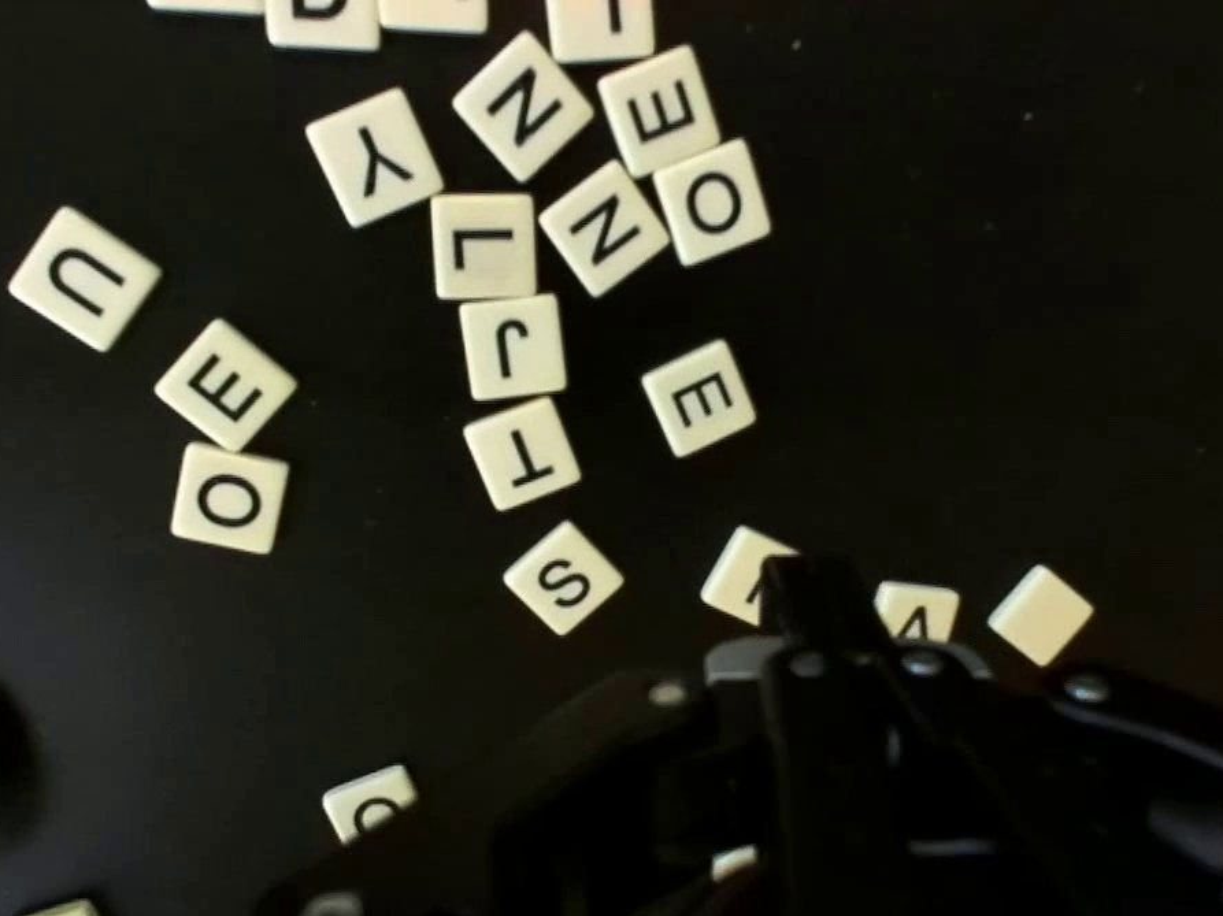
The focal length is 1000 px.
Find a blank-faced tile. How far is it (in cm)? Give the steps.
Position in the image: (1042, 614)
Opposite edges: (1014, 647), (1067, 585)
Size in pixels = √((1067 - 1014)² + (647 - 585)²) = 82 px
True size ≈ 1.9 cm
Depth = focal length × true size / size in pixels = 1000 × 1.9 / 82 = 23.2 cm
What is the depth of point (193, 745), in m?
0.211
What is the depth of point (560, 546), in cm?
21.0
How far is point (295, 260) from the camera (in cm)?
18.6
